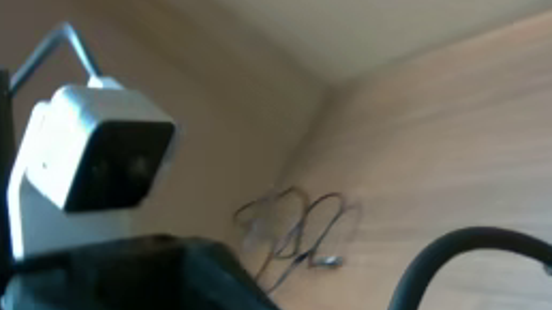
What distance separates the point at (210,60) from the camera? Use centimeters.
106.3 centimeters
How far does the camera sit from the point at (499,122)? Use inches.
22.8 inches
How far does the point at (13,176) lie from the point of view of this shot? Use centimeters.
28.0 centimeters
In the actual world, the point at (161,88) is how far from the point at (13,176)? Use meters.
0.774 meters
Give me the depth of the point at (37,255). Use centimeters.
27.3 centimeters
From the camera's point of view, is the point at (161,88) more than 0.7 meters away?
yes
